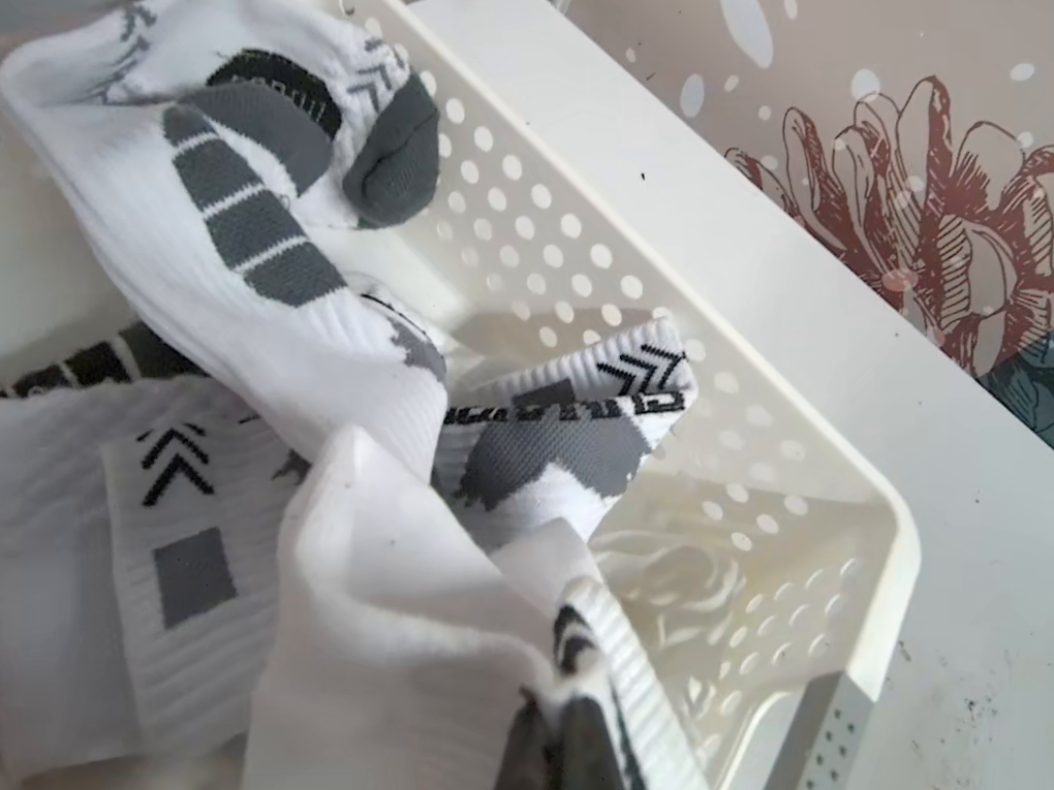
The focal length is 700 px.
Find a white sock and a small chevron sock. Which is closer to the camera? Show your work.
White sock: pixel (17, 448), depth ~ 16.2 cm
Small chevron sock: pixel (547, 440), depth ~ 20.4 cm
Compare the depths: 16.2 < 20.4
Closer: white sock
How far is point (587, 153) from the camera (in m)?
0.39
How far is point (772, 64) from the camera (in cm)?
47.4
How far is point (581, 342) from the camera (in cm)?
27.0
